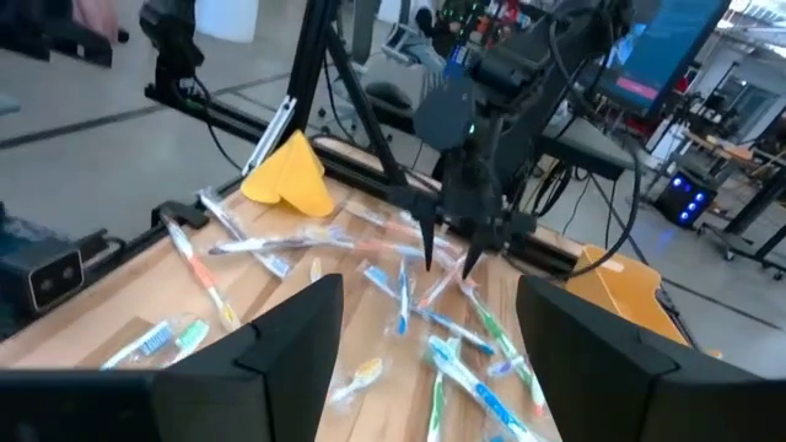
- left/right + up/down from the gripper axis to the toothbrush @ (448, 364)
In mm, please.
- 45 millimeters right, 221 millimeters down
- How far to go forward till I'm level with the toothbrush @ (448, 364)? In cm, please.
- 23.4 centimeters
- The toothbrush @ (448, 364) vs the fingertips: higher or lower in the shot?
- lower
